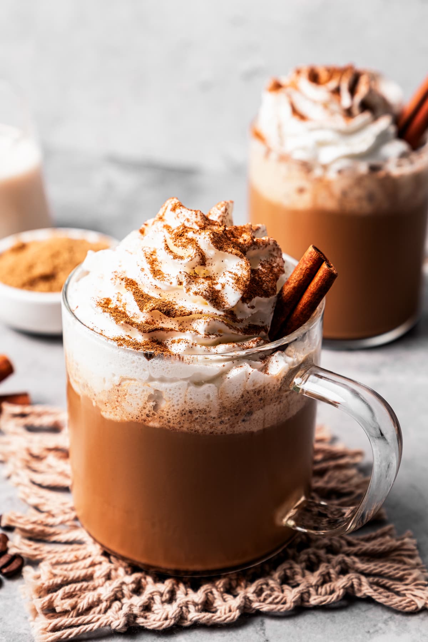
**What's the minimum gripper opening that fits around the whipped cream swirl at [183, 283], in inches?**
3 inches

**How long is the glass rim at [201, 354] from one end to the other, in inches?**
3 inches

